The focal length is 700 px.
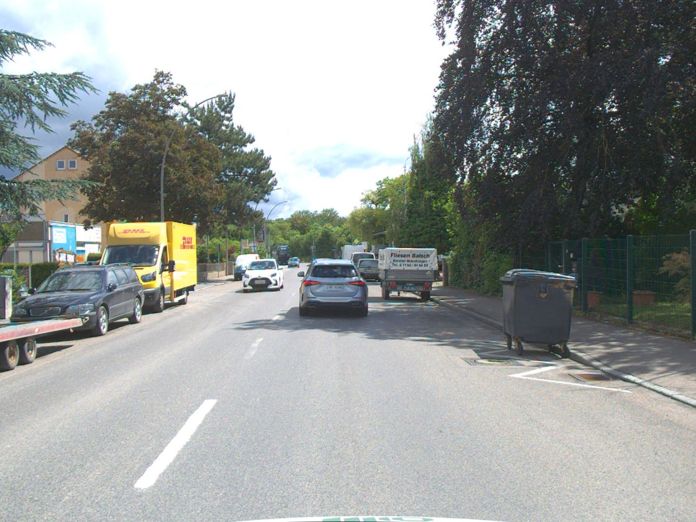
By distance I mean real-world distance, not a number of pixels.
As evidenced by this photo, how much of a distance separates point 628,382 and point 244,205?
133 ft

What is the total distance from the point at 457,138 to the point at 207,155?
84.4 ft

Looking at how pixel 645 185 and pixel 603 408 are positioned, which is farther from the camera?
pixel 645 185

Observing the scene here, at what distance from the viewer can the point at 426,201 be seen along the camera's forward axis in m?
42.9

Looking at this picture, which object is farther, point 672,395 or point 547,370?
point 547,370

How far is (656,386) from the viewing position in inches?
337

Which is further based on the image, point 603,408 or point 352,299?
point 352,299

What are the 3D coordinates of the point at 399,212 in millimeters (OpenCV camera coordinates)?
(3193, -2877, 43794)

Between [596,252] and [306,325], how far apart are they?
7.75 metres

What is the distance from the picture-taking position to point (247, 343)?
41.3 ft

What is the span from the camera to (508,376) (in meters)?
9.18

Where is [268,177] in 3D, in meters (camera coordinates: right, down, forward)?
(-5.67, -5.66, 49.93)

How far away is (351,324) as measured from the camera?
53.4 feet

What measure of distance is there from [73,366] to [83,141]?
35.3 m

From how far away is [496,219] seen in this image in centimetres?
2184

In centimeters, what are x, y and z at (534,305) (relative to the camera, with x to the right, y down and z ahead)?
(297, 67, 1123)

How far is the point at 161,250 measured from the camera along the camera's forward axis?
21.9m

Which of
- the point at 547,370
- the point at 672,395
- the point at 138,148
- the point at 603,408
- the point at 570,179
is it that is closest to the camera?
the point at 603,408

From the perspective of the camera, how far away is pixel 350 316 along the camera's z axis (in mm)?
18464

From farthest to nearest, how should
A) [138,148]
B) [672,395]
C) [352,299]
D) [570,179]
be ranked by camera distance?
[138,148]
[570,179]
[352,299]
[672,395]

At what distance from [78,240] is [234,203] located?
54.1ft

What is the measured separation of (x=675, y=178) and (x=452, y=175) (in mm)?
6678

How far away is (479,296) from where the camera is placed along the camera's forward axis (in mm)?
24768
